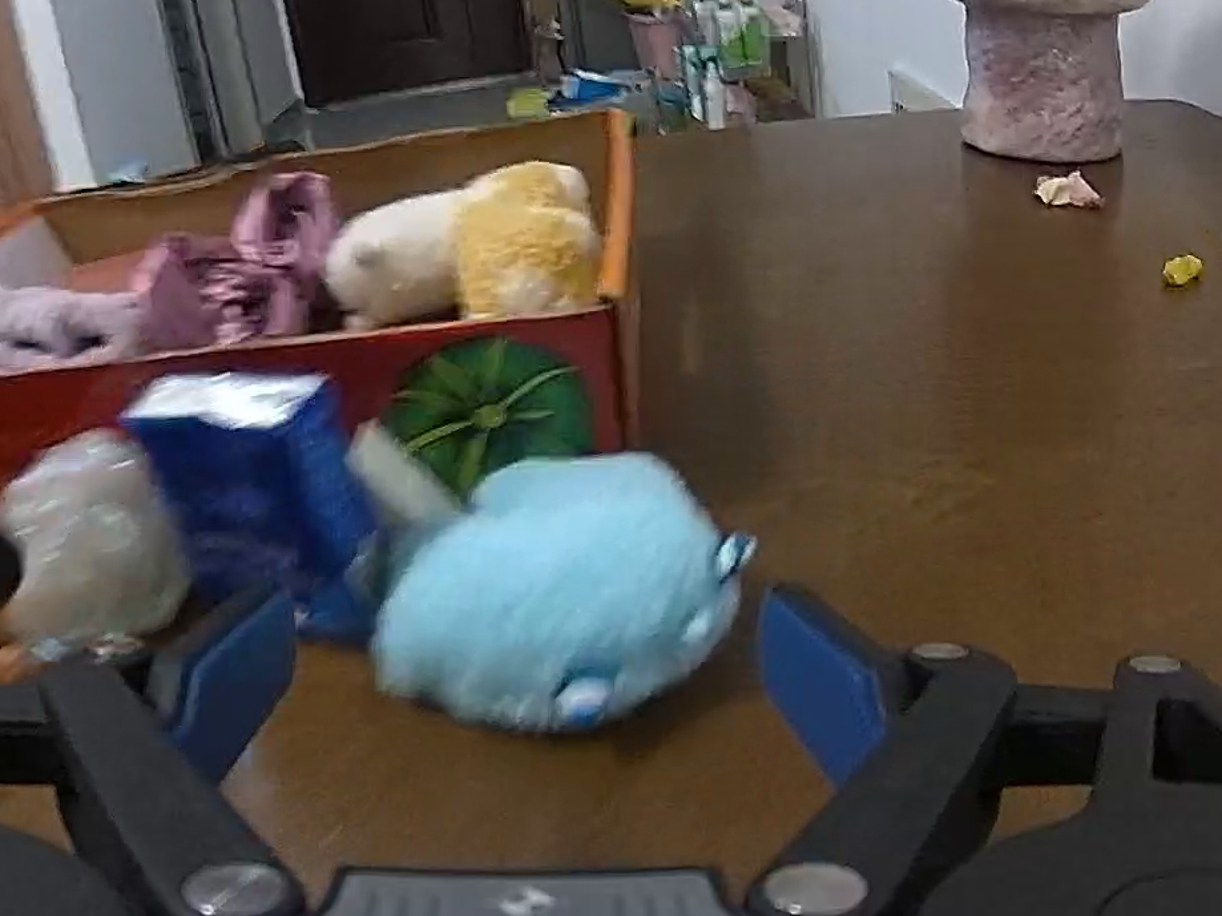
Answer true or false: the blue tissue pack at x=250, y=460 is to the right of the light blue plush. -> False.
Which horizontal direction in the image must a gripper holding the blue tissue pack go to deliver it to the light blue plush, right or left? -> Right.
